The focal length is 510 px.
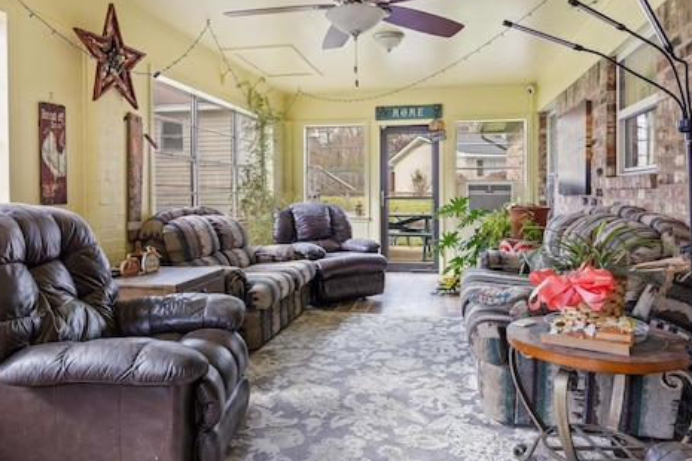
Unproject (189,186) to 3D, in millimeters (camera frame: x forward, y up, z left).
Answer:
(4913, 429, 1518)

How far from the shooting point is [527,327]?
6.86 feet

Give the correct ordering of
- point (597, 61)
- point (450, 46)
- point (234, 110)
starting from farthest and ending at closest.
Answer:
point (234, 110)
point (450, 46)
point (597, 61)

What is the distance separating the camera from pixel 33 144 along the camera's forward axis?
2.88m

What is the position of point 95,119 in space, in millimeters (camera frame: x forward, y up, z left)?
(3336, 741, 1670)

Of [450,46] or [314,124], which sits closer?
[450,46]

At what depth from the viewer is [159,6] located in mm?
3718

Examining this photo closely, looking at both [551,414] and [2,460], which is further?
[551,414]

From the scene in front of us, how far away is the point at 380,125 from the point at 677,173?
475 centimetres

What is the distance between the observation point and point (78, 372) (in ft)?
5.49

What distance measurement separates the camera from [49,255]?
2.17 metres

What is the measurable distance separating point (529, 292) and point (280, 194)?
15.4ft

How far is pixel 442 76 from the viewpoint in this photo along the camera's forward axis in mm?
6186

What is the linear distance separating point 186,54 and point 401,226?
12.7 feet

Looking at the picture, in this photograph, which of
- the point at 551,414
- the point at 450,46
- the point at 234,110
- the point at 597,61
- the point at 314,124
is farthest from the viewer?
the point at 314,124

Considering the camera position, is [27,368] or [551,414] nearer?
[27,368]

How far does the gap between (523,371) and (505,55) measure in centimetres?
387

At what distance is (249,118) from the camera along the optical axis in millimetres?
6166

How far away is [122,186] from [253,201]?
7.65ft

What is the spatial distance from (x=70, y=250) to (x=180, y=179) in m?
2.53

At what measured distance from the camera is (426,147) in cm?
712

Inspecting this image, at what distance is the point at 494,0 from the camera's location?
12.1 feet

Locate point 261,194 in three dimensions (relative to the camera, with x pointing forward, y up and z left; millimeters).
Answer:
(6085, 440, 1017)
